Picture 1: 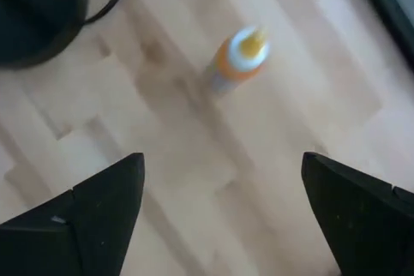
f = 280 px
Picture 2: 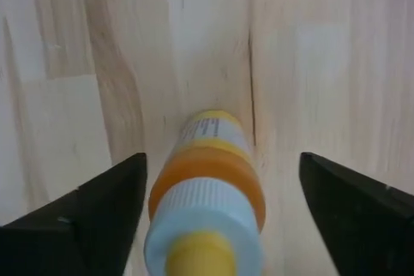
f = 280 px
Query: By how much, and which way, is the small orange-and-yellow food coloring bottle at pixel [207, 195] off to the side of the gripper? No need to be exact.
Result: 1 cm left.
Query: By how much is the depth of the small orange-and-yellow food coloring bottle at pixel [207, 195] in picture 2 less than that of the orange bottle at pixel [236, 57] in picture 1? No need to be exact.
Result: 13 cm.
